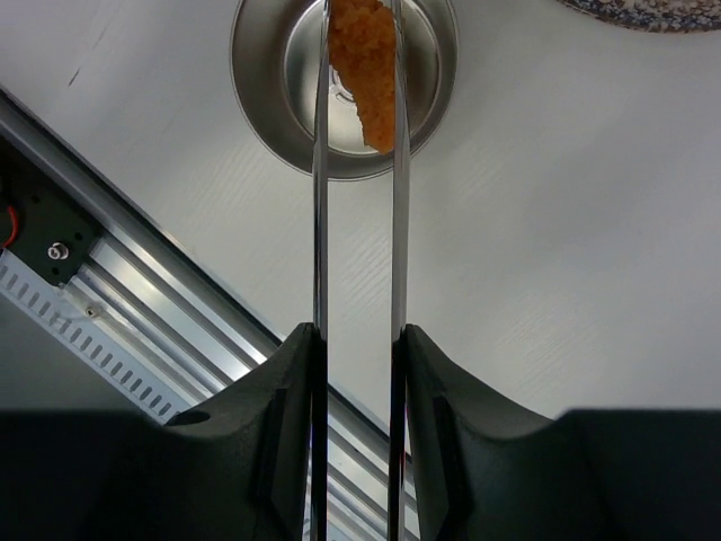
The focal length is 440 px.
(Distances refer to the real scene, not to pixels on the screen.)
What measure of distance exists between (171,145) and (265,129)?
0.326 ft

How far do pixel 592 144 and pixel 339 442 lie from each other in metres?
0.29

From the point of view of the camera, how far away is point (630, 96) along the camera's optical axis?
10.06 inches

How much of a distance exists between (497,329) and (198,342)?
0.768 ft

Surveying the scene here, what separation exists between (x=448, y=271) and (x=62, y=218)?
0.29 metres

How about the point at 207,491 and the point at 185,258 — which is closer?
the point at 207,491

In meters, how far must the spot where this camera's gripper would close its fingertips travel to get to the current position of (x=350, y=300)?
0.18

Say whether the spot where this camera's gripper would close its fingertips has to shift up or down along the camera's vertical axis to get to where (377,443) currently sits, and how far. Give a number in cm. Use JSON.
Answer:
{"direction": "down", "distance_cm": 12.0}

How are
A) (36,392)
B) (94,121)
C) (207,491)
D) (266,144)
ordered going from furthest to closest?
1. (36,392)
2. (94,121)
3. (266,144)
4. (207,491)

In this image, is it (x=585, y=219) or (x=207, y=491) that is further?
(x=585, y=219)

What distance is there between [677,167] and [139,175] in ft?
1.17

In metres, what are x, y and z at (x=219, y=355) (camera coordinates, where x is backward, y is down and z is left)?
(-0.359, 0.065, 0.119)

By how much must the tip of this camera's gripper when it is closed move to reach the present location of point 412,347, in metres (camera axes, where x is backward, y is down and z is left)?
(0.029, 0.000, -0.015)

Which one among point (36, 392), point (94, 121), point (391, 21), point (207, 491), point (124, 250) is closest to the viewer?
point (207, 491)

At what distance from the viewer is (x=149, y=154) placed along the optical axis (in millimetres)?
309

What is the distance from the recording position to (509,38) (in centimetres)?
25.5

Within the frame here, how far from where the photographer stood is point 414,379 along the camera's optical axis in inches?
3.78

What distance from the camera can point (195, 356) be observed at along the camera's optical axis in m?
0.36

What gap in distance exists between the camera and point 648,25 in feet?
0.73

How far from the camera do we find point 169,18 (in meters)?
0.28

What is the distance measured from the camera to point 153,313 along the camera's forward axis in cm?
35.5

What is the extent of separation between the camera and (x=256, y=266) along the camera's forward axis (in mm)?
327

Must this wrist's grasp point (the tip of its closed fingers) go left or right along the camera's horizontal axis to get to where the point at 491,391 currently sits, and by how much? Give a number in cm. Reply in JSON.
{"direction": "right", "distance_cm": 2.7}

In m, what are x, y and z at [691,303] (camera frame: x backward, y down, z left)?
(-0.291, 0.019, -0.217)

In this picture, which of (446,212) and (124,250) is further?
(124,250)

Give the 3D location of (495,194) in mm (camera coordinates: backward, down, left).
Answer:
(-285, -52, -84)

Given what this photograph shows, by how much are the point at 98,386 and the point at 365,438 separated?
242mm
